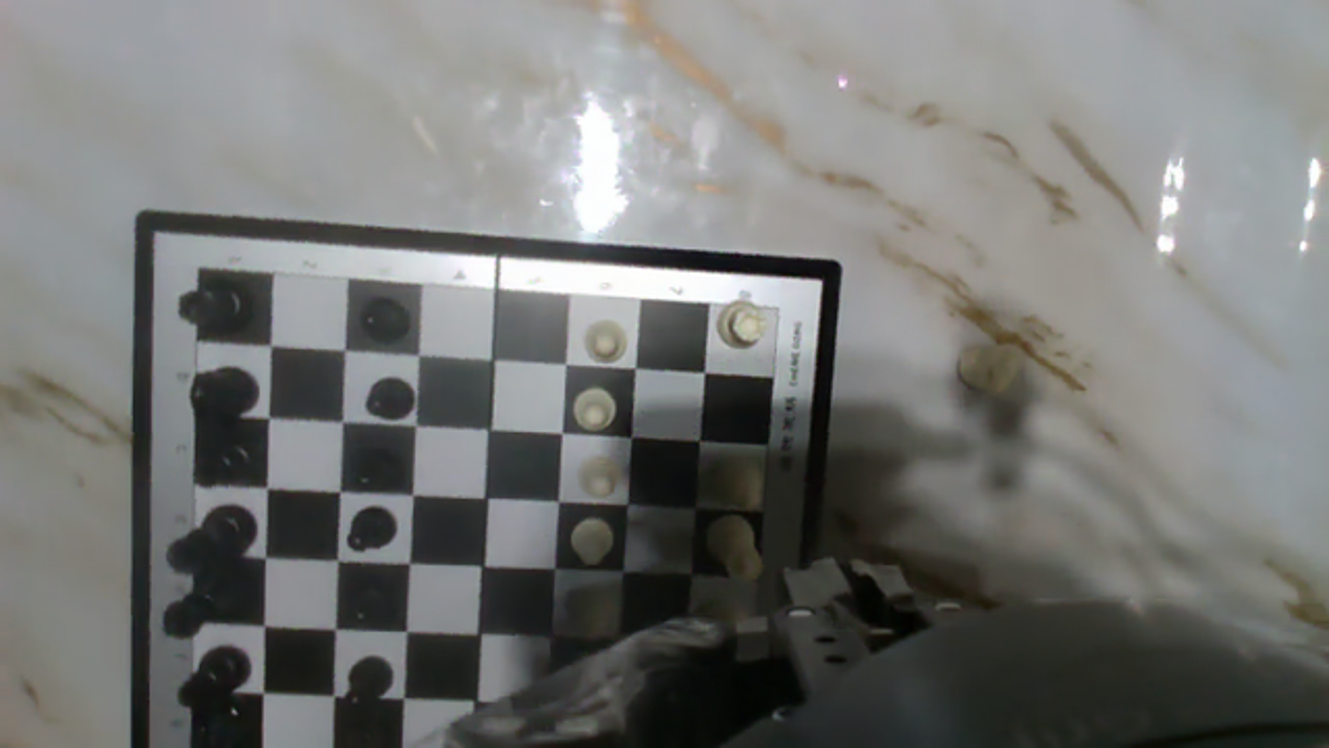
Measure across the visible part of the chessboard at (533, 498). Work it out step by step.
True size ≈ 21.7 cm
Endpoints: (135, 478), (817, 513)
Size in the image = sqrt((817 - 135)^2 + (513 - 478)^2) = 683 px
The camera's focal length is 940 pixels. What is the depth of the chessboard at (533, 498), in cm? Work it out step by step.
Depth = focal length * true size / size in the image = 940 * 21.7 / 683 = 29.9 cm
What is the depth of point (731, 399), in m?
0.30
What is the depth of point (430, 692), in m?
0.31
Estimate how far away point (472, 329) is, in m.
0.30
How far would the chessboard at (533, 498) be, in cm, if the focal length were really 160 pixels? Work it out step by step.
Depth = focal length * true size / size in the image = 160 * 21.7 / 683 = 5.1 cm
